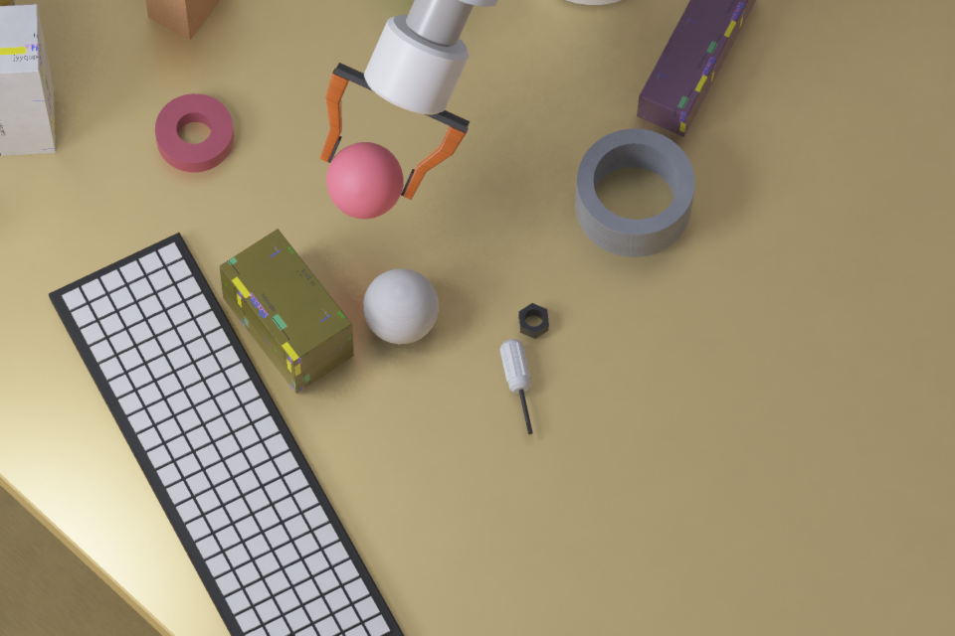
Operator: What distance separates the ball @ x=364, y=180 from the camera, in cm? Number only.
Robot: 321
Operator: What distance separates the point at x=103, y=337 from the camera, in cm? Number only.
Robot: 331
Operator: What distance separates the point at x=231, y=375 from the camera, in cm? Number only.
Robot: 330
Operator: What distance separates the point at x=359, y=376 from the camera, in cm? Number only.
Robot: 332
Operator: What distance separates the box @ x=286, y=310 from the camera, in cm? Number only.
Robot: 326
